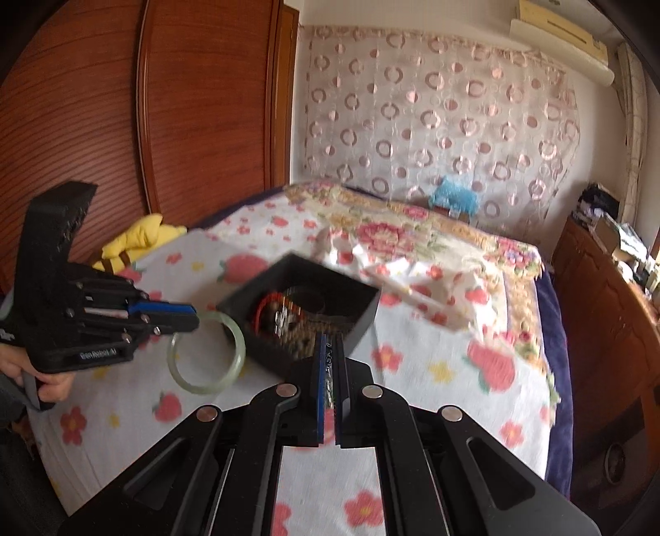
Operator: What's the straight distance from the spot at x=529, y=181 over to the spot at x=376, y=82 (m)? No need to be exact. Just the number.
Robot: 1.4
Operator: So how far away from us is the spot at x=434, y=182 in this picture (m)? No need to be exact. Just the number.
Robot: 1.8
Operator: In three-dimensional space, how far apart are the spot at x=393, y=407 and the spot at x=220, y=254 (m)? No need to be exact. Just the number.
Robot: 0.4
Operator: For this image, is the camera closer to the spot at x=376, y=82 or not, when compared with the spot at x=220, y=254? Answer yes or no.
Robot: no
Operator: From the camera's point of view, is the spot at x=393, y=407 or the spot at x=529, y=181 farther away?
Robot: spot at x=529, y=181
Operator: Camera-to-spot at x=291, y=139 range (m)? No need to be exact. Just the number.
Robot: 2.1
